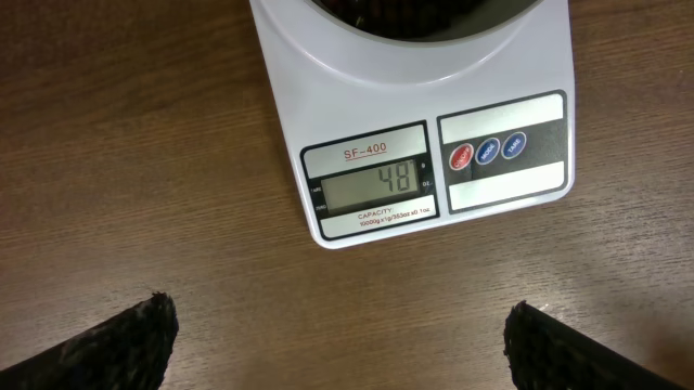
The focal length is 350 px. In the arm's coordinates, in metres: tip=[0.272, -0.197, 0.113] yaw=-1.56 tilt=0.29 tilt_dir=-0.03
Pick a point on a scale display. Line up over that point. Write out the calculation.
Scale display: pixel (384, 182)
Going straight down, the gripper lands at: (344, 224)
Offset right in the picture ≈ 0.022 m
Offset up in the picture ≈ 0.025 m
Picture right, in the arm's axes = (cos(yaw), sin(yaw)) = (cos(-1.56), sin(-1.56)) = (0.011, -1.000)
Picture up, in the arm's axes = (-sin(yaw), cos(yaw)) = (1.000, 0.011)
Move = offset right × picture right + offset up × picture up = 0.022 × (0.011, -1.000) + 0.025 × (1.000, 0.011) = (0.025, -0.022) m
Target = tip + move = (0.272, -0.197) + (0.025, -0.022) = (0.297, -0.219) m
Length of the move = √(0.025² + (-0.022)²) = 0.033 m
Lined up before the move (within 0.02 m)? 0.033 ≥ 0.02, so no
